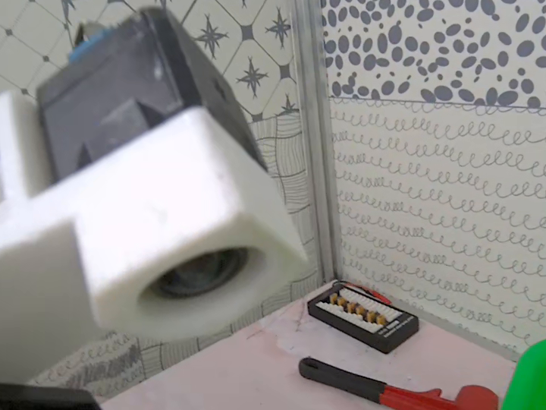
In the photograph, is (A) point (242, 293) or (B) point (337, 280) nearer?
(A) point (242, 293)

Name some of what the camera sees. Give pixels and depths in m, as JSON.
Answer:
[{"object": "red pipe wrench", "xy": [411, 397], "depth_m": 0.511}]

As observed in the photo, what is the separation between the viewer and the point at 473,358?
0.58 meters

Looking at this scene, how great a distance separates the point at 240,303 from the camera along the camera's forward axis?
0.09 metres

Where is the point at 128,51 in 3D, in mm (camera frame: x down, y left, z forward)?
(-22, 23, 82)

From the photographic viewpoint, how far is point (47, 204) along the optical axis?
0.08 m

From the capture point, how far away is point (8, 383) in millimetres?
116

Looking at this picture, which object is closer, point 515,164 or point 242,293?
point 242,293

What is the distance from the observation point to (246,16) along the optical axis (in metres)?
0.69

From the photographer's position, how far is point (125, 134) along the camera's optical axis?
0.251 feet

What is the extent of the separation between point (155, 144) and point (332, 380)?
53.0cm

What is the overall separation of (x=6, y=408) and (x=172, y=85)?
8.5 cm

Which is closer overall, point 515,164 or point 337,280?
point 515,164

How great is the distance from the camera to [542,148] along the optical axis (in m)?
0.52

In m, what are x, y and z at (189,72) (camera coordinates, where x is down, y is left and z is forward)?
(-0.018, 0.012, 0.077)

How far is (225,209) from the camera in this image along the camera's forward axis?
0.07m

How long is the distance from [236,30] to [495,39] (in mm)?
325

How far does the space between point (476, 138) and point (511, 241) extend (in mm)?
115
